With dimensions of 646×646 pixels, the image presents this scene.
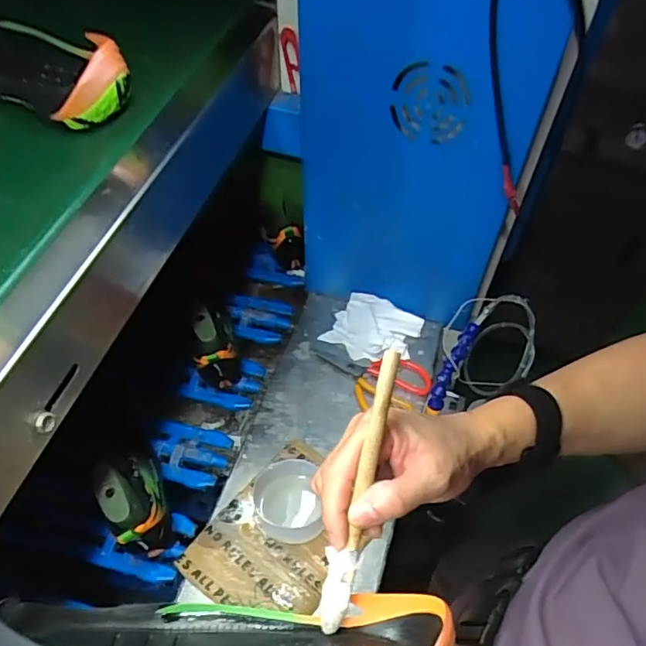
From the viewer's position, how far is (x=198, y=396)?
888 mm

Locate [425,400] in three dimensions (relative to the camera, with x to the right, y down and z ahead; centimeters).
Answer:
(16.3, 12.6, 81.8)

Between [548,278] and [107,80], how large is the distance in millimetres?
1356

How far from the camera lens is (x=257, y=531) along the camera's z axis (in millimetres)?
655

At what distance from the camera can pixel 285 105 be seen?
0.792m

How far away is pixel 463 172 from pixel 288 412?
41.9 centimetres

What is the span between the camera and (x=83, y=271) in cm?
43.8

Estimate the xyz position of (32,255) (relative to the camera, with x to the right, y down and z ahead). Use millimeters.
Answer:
(-222, -46, 441)

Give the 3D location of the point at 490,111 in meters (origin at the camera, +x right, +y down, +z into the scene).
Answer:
(0.205, -0.244, 0.694)

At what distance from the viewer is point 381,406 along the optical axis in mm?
309

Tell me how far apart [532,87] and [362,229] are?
31.7 centimetres

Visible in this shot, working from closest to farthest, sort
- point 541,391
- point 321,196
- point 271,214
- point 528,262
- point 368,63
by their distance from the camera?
point 541,391, point 368,63, point 321,196, point 271,214, point 528,262

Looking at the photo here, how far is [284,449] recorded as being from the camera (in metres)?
0.746

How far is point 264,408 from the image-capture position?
0.811 meters

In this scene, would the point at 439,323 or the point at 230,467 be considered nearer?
the point at 230,467

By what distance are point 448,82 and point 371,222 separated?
0.784ft

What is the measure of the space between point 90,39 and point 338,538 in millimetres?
541

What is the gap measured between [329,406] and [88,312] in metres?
0.426

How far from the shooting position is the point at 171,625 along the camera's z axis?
31.1 cm

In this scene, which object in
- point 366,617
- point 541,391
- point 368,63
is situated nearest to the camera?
point 366,617

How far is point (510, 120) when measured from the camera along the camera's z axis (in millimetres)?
650

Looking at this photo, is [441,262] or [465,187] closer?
[465,187]

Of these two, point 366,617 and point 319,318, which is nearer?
point 366,617
